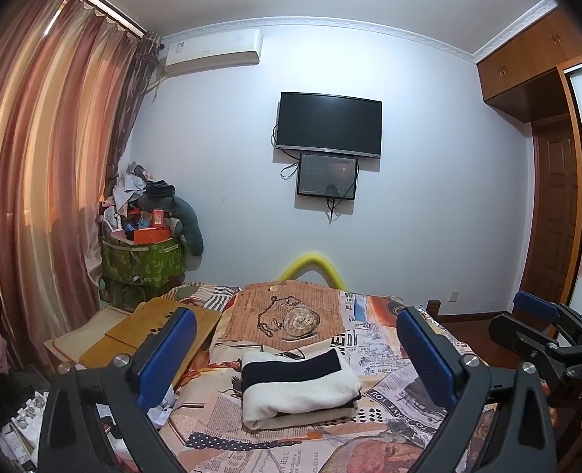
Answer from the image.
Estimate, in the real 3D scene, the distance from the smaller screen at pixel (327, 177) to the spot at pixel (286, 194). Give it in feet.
1.0
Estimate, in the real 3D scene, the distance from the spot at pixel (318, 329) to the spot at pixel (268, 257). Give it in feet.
3.5
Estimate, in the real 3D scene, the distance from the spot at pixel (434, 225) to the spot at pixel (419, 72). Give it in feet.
4.3
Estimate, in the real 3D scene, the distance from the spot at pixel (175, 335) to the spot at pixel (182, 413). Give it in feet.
1.4
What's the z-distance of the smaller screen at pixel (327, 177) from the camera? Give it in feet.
5.2
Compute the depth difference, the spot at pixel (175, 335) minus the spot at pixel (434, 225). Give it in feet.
-5.1
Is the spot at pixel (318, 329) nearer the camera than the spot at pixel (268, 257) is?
yes
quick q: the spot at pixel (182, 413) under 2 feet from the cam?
yes
